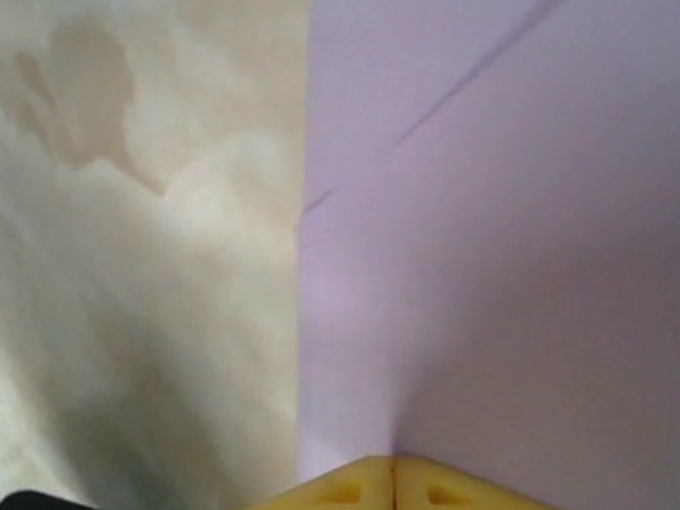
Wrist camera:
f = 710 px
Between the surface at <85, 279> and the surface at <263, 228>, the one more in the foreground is the surface at <263, 228>.
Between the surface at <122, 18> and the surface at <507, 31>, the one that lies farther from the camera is the surface at <122, 18>.
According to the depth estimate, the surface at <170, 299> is 12.5 cm from the camera.
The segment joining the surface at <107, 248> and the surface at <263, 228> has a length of 4.8 cm.
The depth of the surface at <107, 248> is 13.5 cm.
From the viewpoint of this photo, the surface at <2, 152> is 15.4 cm away.
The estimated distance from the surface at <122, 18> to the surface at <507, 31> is 6.5 cm.
